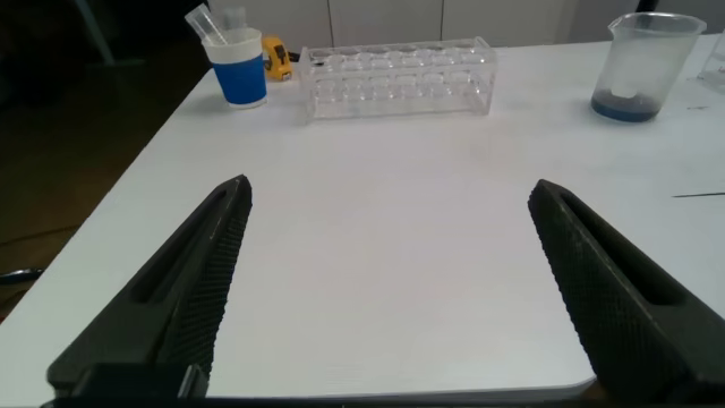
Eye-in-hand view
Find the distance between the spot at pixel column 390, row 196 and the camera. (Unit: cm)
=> 35.5
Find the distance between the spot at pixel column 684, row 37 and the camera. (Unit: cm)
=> 37.0
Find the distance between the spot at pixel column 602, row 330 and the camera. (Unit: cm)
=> 8.2
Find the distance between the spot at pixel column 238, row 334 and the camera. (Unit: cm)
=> 25.3
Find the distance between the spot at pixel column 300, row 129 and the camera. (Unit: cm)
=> 46.4
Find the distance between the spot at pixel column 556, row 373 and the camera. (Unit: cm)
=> 22.0
